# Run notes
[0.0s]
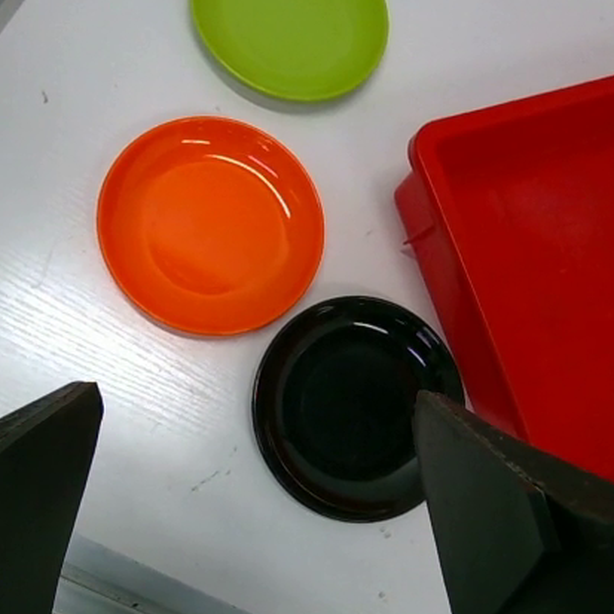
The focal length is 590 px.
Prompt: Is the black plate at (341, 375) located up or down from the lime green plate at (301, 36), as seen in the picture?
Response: down

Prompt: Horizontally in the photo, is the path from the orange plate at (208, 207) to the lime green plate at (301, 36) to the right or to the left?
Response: right

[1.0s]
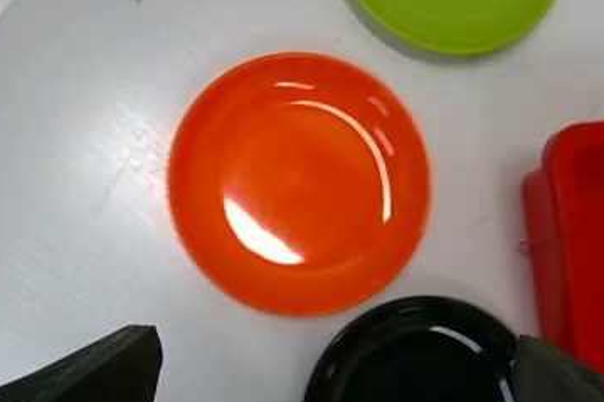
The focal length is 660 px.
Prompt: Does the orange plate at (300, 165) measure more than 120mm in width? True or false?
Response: True

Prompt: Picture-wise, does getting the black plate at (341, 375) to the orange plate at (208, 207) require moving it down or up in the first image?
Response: up

